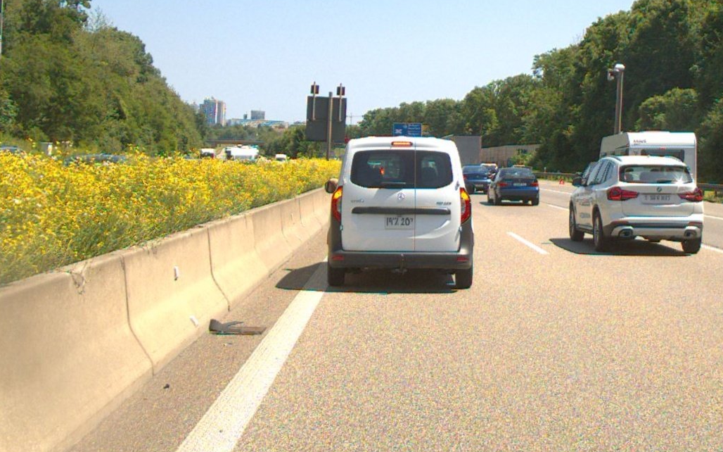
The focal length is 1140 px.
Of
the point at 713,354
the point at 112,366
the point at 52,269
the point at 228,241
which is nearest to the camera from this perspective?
the point at 52,269

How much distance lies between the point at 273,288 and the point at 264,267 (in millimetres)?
841

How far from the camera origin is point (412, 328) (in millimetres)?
10552

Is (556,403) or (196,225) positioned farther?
(196,225)

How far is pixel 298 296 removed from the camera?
13011mm

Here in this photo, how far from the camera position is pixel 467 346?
9615 millimetres

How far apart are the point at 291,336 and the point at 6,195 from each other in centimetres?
376

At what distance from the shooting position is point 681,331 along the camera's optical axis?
1049 centimetres

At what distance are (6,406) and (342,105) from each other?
47.3m

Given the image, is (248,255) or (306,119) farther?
(306,119)

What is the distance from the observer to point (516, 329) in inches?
416

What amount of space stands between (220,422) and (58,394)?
3.30ft

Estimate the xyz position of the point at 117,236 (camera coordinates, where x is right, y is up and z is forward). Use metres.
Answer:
(-1.80, -0.07, 8.54)

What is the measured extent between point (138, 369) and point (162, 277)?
168cm

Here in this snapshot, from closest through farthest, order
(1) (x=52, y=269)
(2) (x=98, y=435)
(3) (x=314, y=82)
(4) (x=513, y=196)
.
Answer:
(2) (x=98, y=435) < (1) (x=52, y=269) < (4) (x=513, y=196) < (3) (x=314, y=82)

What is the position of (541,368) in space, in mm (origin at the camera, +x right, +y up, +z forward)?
(1348, -1019, 8520)

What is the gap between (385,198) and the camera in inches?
516

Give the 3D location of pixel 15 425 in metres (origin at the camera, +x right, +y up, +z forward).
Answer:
(-1.61, -0.89, 5.49)

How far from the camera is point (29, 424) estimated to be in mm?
5678

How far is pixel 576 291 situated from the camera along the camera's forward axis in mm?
13662

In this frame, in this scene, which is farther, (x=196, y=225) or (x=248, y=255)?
(x=248, y=255)

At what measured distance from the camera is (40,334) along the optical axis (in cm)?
615

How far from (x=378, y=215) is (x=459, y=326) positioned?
2762mm
